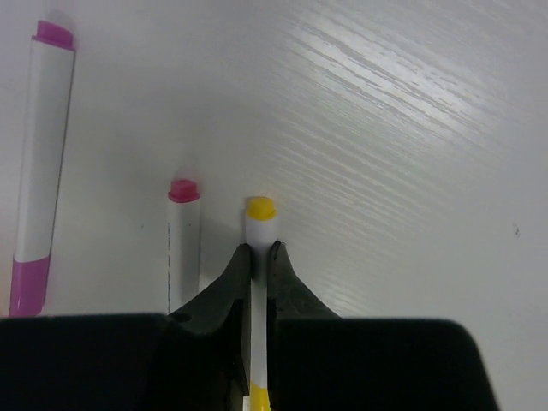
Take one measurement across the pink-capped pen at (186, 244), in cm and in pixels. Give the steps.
Real span ≈ 1.3 cm
Endpoints: (168, 244), (199, 244)
Span in pixels = 199 − 168 = 31 px
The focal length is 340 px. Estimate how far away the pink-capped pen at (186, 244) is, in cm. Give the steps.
Distance from the camera = focal length × real span / span in pixels = 340 × 1.3 / 31 = 14.3 cm
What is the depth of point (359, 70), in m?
0.131
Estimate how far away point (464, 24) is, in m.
0.128
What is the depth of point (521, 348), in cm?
17.7
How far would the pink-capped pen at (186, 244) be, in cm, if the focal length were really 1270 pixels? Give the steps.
Distance from the camera = focal length × real span / span in pixels = 1270 × 1.3 / 31 = 53.3 cm
